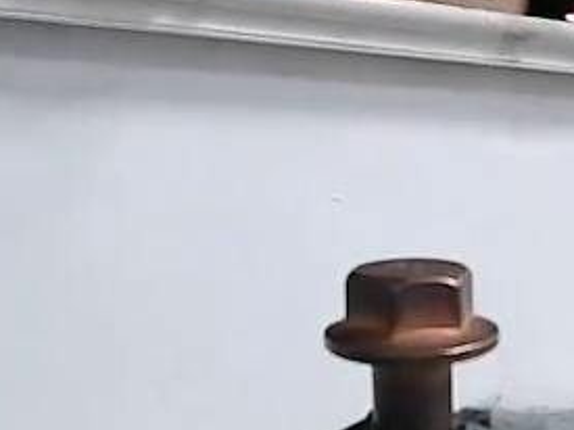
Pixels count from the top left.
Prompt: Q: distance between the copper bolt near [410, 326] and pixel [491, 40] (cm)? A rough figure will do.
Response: 49 cm.

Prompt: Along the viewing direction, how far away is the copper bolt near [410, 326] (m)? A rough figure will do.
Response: 0.11 m.

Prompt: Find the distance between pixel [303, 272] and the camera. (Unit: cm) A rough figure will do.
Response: 55 cm.

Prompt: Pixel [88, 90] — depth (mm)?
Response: 482 mm.

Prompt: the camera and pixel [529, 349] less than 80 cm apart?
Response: Yes.

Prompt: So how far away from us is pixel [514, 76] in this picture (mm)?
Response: 605 mm.

